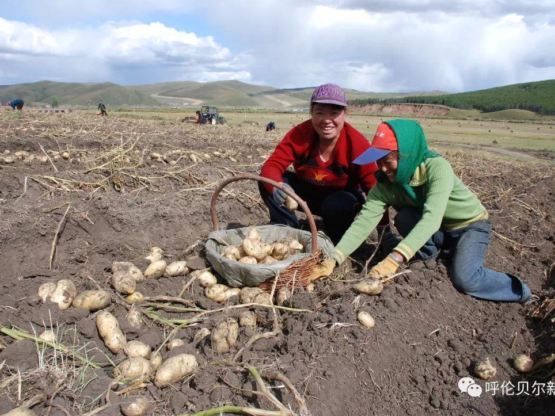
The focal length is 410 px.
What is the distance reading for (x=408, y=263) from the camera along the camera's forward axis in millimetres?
3196

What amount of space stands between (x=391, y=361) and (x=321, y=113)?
1.92 metres

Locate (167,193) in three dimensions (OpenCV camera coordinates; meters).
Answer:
(-1.22, -0.17, 4.54)

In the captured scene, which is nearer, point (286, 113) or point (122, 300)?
point (122, 300)

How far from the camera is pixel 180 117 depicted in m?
33.1

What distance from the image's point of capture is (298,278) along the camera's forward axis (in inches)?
111

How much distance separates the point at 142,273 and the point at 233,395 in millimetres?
1454

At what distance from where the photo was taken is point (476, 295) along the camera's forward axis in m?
2.93

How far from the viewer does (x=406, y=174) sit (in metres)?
2.83

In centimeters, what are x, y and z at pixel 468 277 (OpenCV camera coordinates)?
(139, 50, 292)

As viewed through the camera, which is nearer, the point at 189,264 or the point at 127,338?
the point at 127,338

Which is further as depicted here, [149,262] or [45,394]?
[149,262]

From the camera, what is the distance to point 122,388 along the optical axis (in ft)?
6.74

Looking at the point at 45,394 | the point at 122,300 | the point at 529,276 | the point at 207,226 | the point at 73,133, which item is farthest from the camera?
the point at 73,133

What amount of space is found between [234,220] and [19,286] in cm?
219

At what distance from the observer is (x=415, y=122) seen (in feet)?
9.48

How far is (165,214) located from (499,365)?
304 centimetres

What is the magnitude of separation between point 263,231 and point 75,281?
150 cm

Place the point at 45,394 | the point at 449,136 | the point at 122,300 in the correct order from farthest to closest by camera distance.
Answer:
the point at 449,136 → the point at 122,300 → the point at 45,394

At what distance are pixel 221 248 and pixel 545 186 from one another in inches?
222

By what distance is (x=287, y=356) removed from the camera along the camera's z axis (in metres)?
2.18

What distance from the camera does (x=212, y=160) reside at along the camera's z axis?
627 cm

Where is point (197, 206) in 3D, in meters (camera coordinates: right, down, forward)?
(-0.85, -0.02, 4.36)
